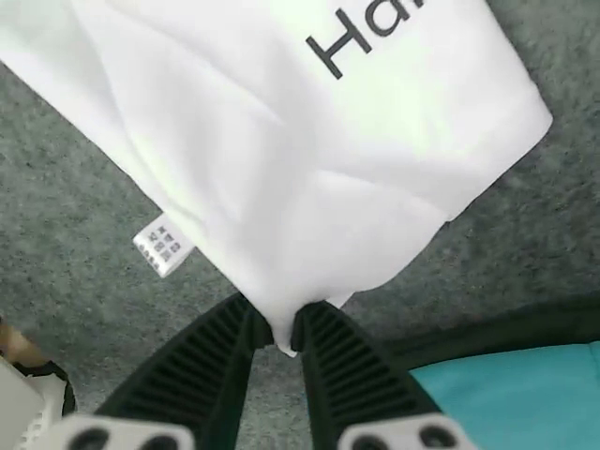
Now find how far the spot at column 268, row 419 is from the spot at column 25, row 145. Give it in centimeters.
20.0
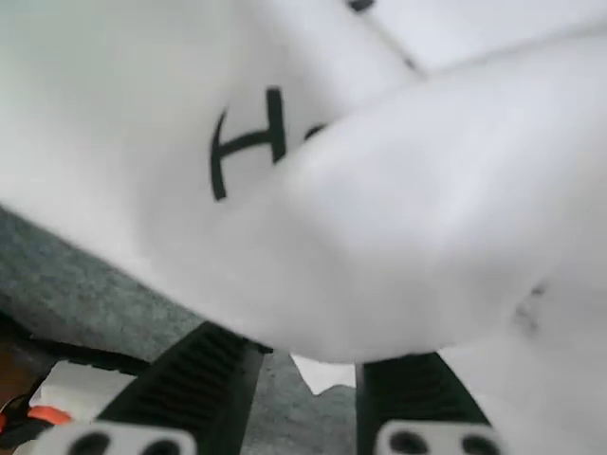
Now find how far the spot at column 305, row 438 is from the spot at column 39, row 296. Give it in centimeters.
14.6
